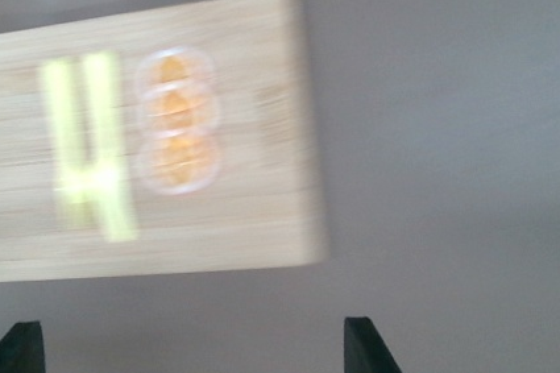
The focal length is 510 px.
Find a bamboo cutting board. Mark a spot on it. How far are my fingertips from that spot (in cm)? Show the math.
Where the fingertips would meet: at (195, 327), depth ≈ 16.4 cm
Bamboo cutting board: at (139, 143), depth ≈ 45.9 cm
Forward = object depth - fingertip depth = 45.9 - 16.4 = 29.5 cm
Right of the fingertips ≈ -7.0 cm
Down from the fingertips ≈ -5.9 cm
Total distance = √(forward² + right² + down²) = √(29.5² + (-7.0)² + (-5.9)²) = 30.9 cm
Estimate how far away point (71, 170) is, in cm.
47.1
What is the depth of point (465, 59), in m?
0.43
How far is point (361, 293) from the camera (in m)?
0.44
